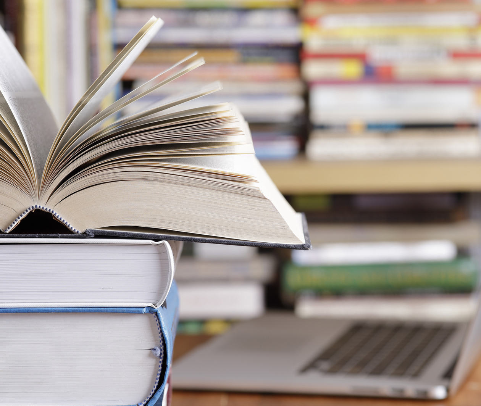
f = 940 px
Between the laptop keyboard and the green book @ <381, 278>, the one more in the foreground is the laptop keyboard.
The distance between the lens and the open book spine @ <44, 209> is sixty-eight centimetres.
